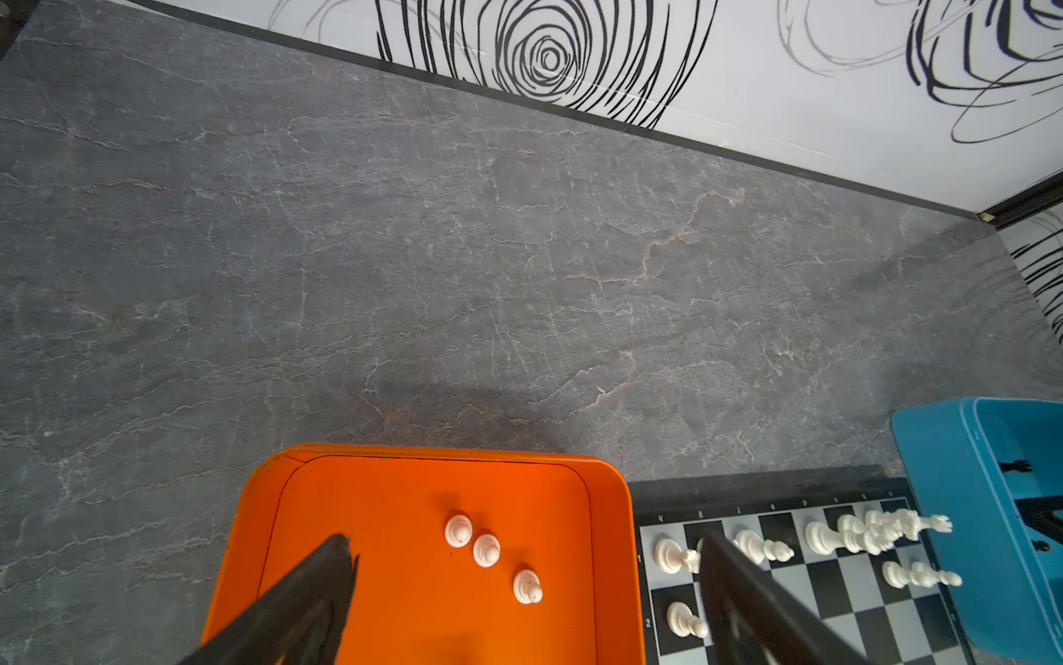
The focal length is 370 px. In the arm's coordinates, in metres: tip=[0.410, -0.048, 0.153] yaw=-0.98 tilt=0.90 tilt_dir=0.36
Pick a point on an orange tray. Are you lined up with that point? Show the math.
Orange tray: pixel (437, 608)
Going straight down, the gripper lands at: (461, 530)
Error right in the picture ~ -0.010 m
Error up in the picture ~ -0.036 m
Picture right, in the arm's axes = (cos(yaw), sin(yaw)) = (cos(-0.98), sin(-0.98)) = (0.557, -0.830)
Picture up, in the arm's axes = (-sin(yaw), cos(yaw)) = (0.830, 0.557)
Move = error right * picture right + error up * picture up = -0.010 * (0.557, -0.830) + (-0.036) * (0.830, 0.557) = (-0.035, -0.012) m
Target = tip + move = (0.410, -0.048) + (-0.035, -0.012) = (0.375, -0.060) m
Distance to move = sqrt((-0.035)**2 + (-0.012)**2) = 0.037 m
Lined up (within 0.02 m)? 0.037 >= 0.02, so no
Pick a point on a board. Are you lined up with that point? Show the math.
Board: pixel (898, 624)
Going straight down, the gripper lands at: (461, 530)
Error right in the picture ~ 0.315 m
Error up in the picture ~ -0.064 m
Picture right, in the arm's axes = (cos(yaw), sin(yaw)) = (cos(-0.98), sin(-0.98)) = (0.557, -0.830)
Picture up, in the arm's axes = (-sin(yaw), cos(yaw)) = (0.830, 0.557)
Move = error right * picture right + error up * picture up = 0.315 * (0.557, -0.830) + (-0.064) * (0.830, 0.557) = (0.122, -0.297) m
Target = tip + move = (0.410, -0.048) + (0.122, -0.297) = (0.532, -0.345) m
Distance to move = sqrt(0.122**2 + (-0.297)**2) = 0.321 m
Lined up (within 0.02 m)? 0.321 >= 0.02, so no
